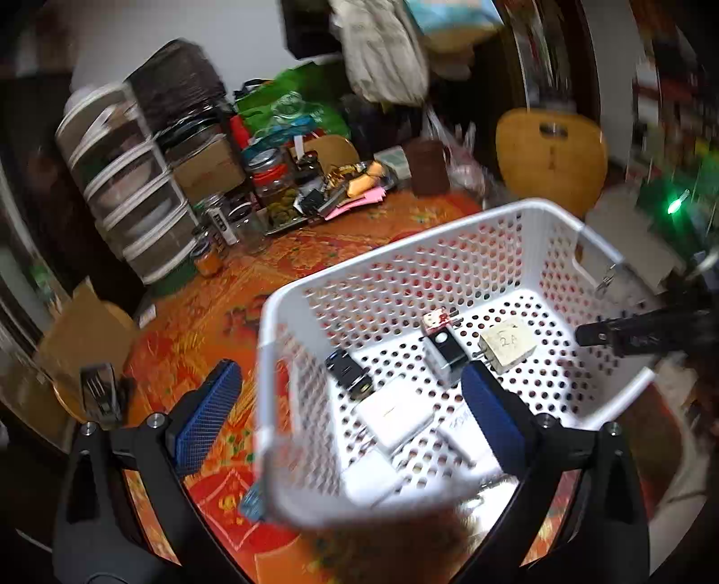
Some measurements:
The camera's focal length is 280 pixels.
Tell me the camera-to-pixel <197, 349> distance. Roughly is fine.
Roughly 43 cm
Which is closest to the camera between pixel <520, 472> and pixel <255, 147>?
Pixel <520, 472>
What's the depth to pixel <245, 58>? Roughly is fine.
Roughly 94 cm
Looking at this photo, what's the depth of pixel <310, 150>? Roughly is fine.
Roughly 99 cm
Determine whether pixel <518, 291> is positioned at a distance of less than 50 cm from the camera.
Yep
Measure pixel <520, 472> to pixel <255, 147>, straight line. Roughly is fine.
Roughly 117 cm
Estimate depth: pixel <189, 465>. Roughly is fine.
Roughly 6 cm
